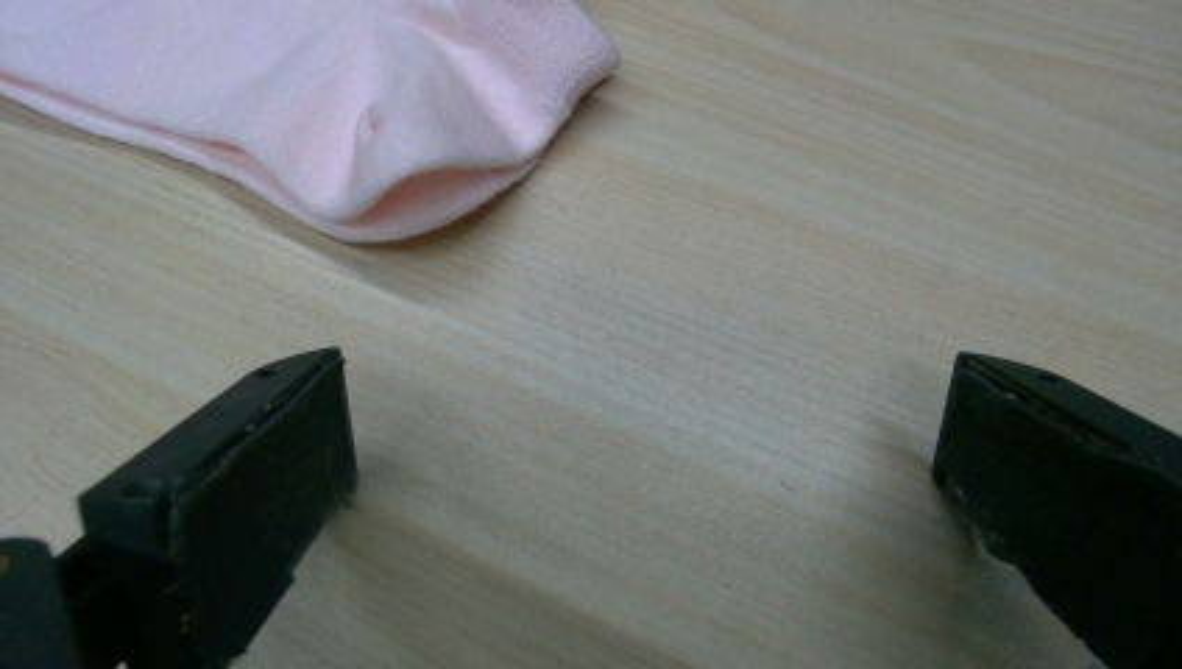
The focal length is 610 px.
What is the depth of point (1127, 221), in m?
0.12
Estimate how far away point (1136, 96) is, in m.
0.14
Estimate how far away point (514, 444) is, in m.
0.10
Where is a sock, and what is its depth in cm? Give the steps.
Position in the image: (347, 96)
Edge pixels: (62, 121), (564, 121)
Span in pixels = 564 - 62 = 502 px
Actual span ≈ 11.1 cm
Depth = focal length * actual span / span in pixels = 610 * 11.1 / 502 = 13.5 cm
